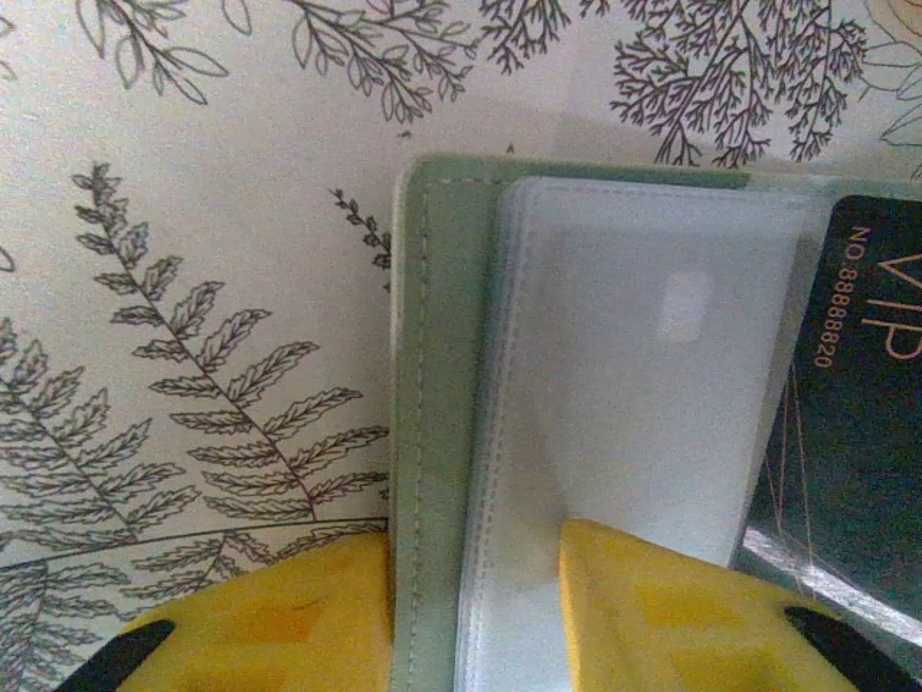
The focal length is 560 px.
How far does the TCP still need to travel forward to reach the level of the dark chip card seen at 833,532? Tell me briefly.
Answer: Approximately 10 mm.
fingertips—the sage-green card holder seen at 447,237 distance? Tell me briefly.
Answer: Around 52 mm, I'd say.
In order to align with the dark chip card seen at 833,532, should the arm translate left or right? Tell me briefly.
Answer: From what I can see, right.
